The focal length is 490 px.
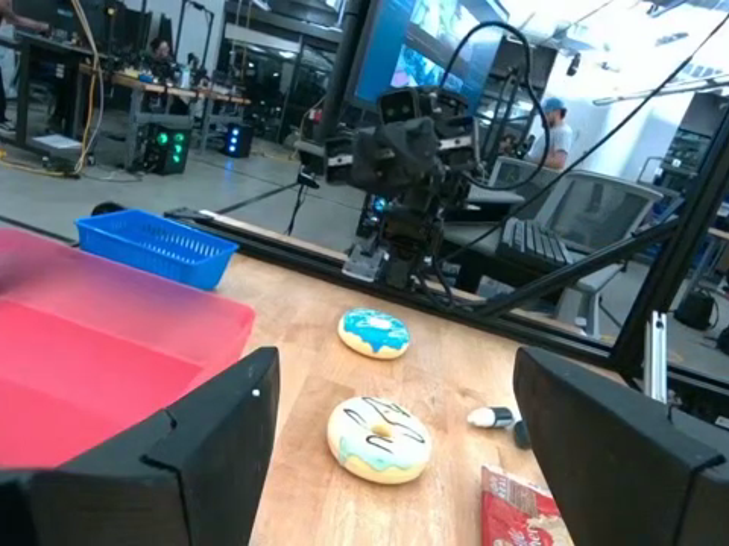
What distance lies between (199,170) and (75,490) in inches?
203.77

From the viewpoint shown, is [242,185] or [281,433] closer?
[281,433]

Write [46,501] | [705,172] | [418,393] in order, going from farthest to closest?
[705,172]
[418,393]
[46,501]

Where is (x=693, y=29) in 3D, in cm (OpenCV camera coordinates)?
(252.0, -187.1, 384.1)

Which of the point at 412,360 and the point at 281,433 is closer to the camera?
the point at 281,433

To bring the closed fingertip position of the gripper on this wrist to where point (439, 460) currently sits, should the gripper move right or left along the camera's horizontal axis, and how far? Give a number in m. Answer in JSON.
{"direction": "right", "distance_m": 0.055}

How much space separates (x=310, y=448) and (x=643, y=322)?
1.831ft

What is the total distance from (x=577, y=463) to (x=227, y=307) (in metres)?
0.374

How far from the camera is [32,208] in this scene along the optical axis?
9.723 feet

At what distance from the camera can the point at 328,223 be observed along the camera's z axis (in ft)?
12.322

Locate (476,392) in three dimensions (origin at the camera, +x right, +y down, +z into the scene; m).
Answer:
(0.123, 0.132, 0.545)

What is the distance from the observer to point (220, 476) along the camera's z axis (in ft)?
0.235

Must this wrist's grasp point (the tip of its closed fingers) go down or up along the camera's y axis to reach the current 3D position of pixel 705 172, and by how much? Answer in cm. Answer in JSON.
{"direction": "up", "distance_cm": 15.2}

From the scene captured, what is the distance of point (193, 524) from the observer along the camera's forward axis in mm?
63

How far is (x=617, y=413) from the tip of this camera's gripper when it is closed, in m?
0.047

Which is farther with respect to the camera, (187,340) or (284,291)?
(284,291)

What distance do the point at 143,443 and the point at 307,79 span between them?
4813mm

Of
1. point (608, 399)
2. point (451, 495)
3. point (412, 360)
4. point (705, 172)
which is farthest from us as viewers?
point (705, 172)

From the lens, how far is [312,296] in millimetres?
674

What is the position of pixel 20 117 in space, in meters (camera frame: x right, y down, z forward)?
(-2.776, -1.256, 3.868)

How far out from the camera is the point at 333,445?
0.371m

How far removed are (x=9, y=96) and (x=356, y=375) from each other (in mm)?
4673

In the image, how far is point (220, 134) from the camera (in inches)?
193.82

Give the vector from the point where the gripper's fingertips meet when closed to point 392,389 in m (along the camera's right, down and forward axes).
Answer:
(0.021, 0.097, 0.390)

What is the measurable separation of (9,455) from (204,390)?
10.81 inches

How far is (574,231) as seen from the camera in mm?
1878

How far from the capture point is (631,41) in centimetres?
394.1
